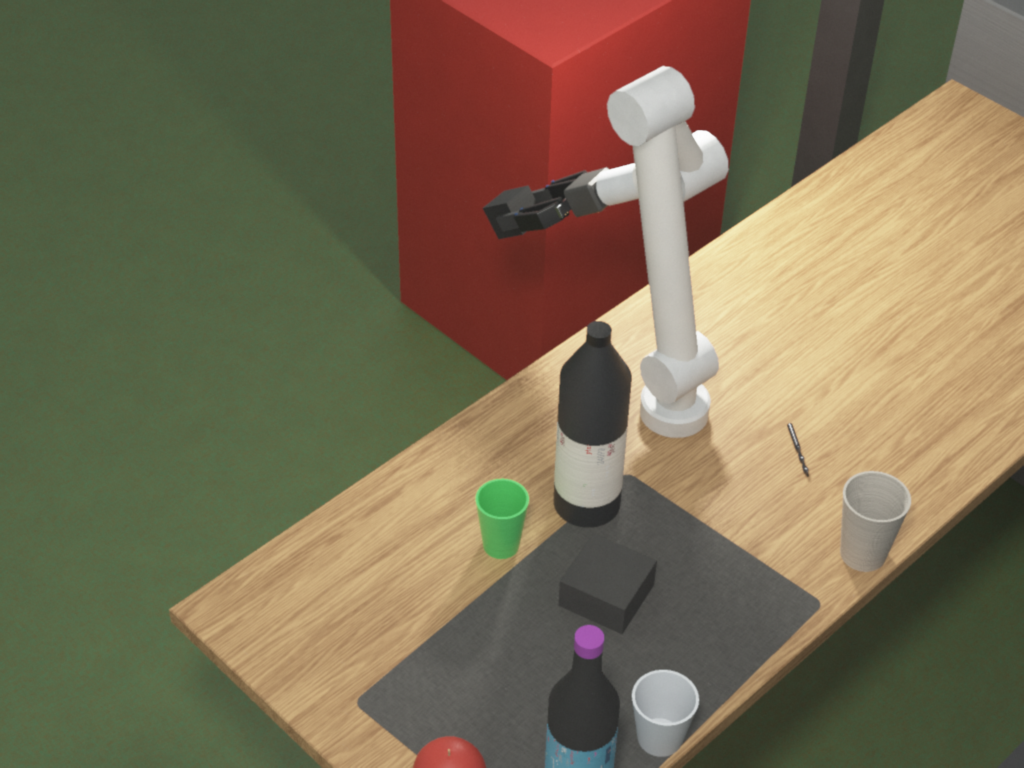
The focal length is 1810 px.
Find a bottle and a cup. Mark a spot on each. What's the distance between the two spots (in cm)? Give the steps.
Bottle: pixel (583, 709), depth ≈ 188.9 cm
Cup: pixel (501, 516), depth ≈ 231.2 cm
Gap in the image plane ≈ 19.1 cm
Depth gap = 231.2 - 188.9 = 42.3 cm
Straight-line distance = sqrt(gap in the image plane^2 + depth gap^2) = sqrt(19.1^2 + 42.3^2) = 46.4 cm
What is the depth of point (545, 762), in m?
2.001
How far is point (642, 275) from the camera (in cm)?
356.1
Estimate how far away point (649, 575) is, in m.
2.232
